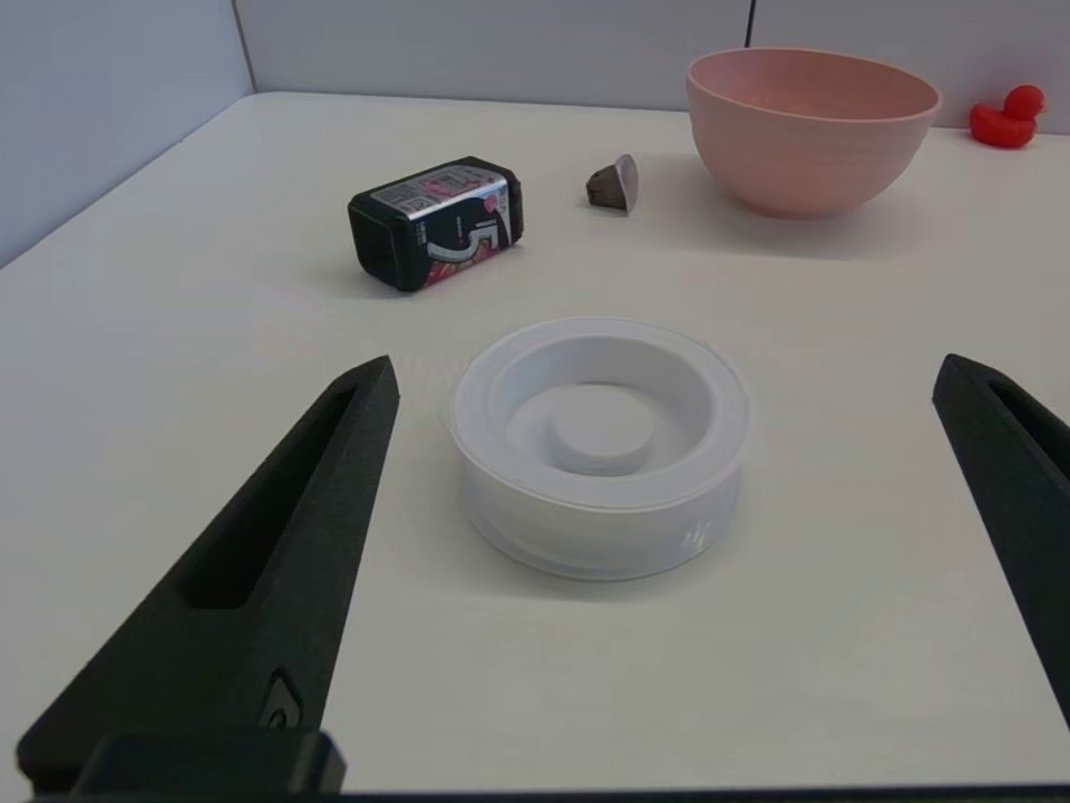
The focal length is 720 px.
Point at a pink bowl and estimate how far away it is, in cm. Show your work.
Location: (810, 129)
Opposite edges: (692, 128), (924, 138)
Span in the image = √((924 − 692)² + (138 − 128)²) = 232 px
True span ≈ 12.8 cm
Depth = focal length × true span ÷ span in the image = 720 × 12.8 ÷ 232 = 39.7 cm
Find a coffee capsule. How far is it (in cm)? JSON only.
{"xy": [615, 186], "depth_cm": 43.4}
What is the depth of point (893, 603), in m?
0.23
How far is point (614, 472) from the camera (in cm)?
24.7
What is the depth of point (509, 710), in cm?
19.5
